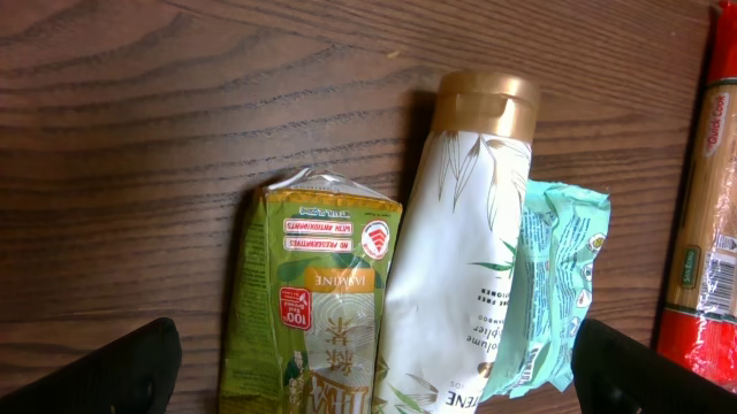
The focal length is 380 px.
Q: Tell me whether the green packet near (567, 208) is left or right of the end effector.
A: right
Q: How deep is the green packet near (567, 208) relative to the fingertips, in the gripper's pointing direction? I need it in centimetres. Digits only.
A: 11.3
